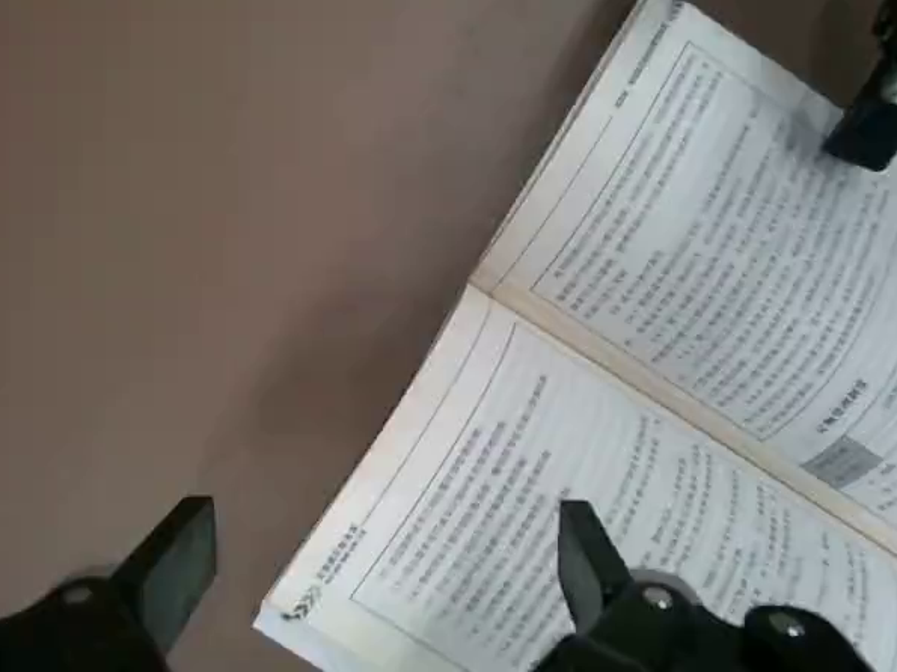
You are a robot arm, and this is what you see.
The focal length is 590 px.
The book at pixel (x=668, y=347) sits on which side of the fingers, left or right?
Right.
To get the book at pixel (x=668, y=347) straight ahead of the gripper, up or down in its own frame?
Up.
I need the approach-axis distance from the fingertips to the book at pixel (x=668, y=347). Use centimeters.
9.0 centimeters.
